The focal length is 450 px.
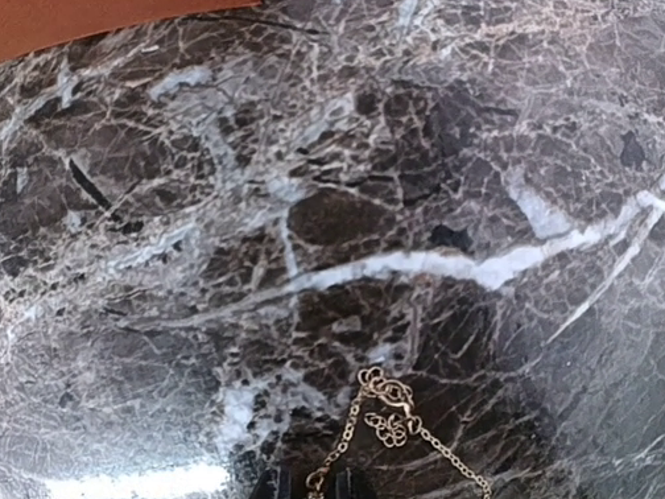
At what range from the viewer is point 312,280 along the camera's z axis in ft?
0.306

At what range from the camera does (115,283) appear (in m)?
0.095

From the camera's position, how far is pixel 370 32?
0.299 ft

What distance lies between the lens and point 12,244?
95 millimetres

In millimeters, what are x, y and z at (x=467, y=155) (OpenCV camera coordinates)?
(29, -20, 92)

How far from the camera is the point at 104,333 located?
0.312 feet

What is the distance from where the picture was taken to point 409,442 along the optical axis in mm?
94

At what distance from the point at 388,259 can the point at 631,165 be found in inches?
2.50

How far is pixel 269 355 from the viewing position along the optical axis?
0.309ft

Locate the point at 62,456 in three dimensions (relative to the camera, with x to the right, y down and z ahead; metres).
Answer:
(-0.071, 0.055, 0.097)

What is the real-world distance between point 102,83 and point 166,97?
18 mm

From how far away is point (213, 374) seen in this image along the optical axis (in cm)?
9.5

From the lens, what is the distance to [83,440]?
0.096 metres

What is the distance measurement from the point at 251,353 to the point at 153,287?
0.026 m

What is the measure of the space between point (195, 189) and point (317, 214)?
27 millimetres

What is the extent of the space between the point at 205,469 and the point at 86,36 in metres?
0.109

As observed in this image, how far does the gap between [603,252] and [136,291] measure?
0.349ft

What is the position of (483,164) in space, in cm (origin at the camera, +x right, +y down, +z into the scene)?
(3.2, -1.8, 9.2)
